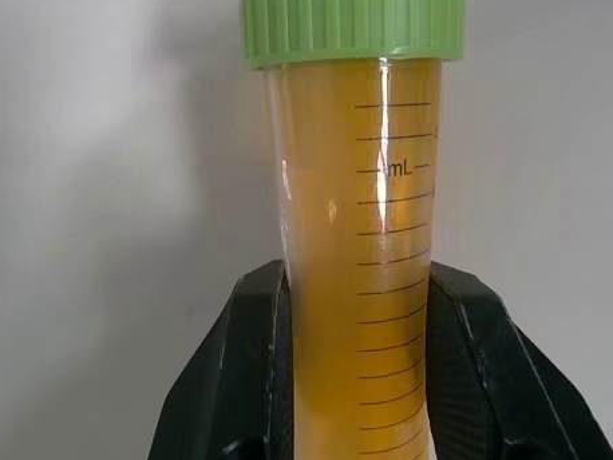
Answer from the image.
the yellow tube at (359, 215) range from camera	80 mm
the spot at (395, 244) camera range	82 mm
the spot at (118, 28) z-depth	105 mm
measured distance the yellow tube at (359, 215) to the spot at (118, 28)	64 mm
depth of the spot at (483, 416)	64 mm
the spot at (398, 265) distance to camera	83 mm
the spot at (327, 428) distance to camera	91 mm
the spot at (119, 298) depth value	117 mm
